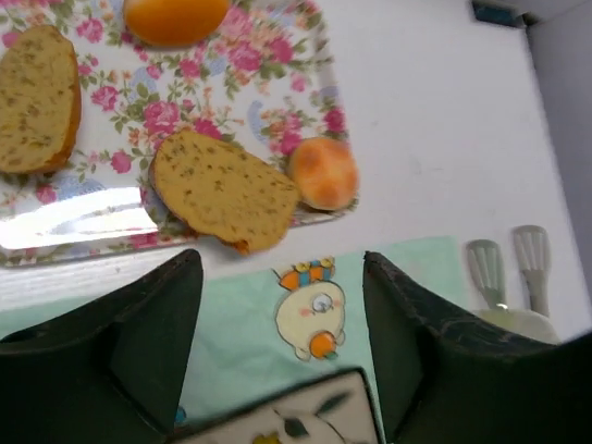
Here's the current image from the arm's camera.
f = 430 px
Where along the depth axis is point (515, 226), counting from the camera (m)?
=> 0.538 meters or so.
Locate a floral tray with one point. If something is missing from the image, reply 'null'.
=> (283, 68)
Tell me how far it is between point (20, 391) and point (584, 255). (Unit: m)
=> Approximately 0.752 meters.
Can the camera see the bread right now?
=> Yes.
